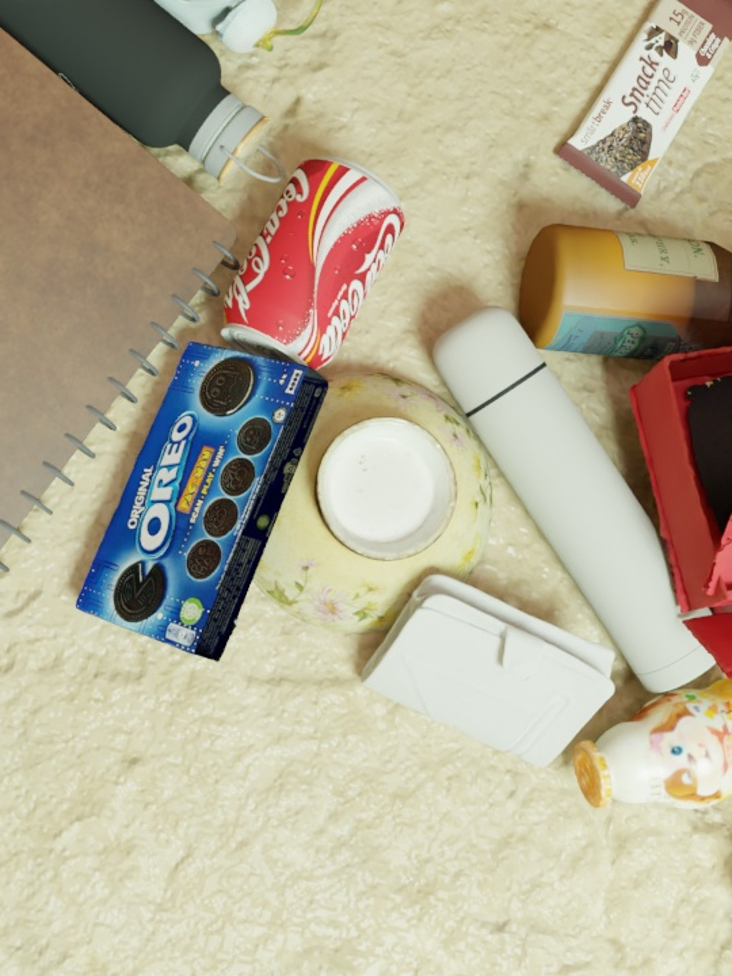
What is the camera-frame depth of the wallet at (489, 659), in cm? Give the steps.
Edges: (395, 621), (596, 713)
True size across the view ≈ 11.4 cm
Apparent size = √((596 − 395)² + (713 − 621)²) = 221 px
Focal length ≈ 1240 px
Depth = focal length × true size ÷ apparent size = 1240 × 11.4 ÷ 221 = 64.0 cm
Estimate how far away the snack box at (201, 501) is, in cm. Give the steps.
Edges: (258, 355), (145, 636)
True size across the view ≈ 15.0 cm
Apparent size = √((258 − 145)² + (636 − 355)²) = 303 px
Depth = focal length × true size ÷ apparent size = 1240 × 15.0 ÷ 303 = 61.4 cm
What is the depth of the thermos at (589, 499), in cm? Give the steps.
Edges: (462, 321), (696, 679)
True size across the view ≈ 23.1 cm
Apparent size = √((696 − 462)² + (679 − 321)²) = 428 px
Depth = focal length × true size ÷ apparent size = 1240 × 23.1 ÷ 428 = 66.9 cm
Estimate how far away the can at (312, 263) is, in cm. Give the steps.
Edges: (362, 167), (265, 350)
True size across the view ≈ 10.8 cm
Apparent size = √((362 − 265)² + (350 − 167)²) = 207 px
Depth = focal length × true size ÷ apparent size = 1240 × 10.8 ÷ 207 = 64.7 cm
